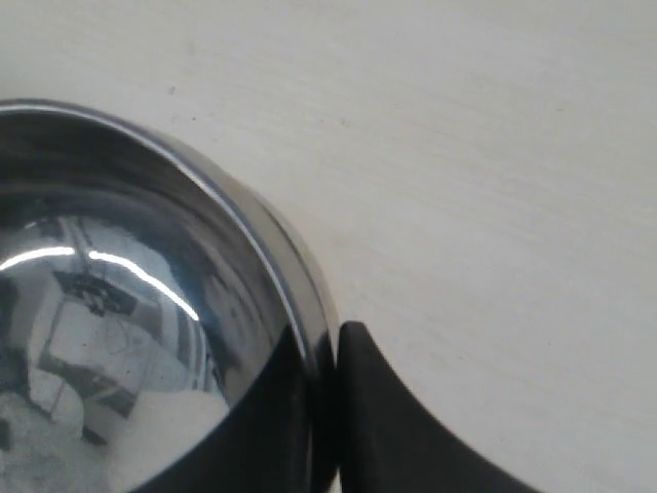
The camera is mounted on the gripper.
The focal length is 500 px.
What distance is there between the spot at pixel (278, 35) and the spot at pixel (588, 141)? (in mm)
around 130 mm
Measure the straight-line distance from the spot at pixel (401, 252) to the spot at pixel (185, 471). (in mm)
around 143 mm
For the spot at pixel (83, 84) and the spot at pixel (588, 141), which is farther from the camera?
the spot at pixel (83, 84)
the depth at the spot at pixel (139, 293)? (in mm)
around 143 mm
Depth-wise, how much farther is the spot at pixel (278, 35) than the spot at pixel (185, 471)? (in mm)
around 154 mm
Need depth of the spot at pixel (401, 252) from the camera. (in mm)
around 197 mm
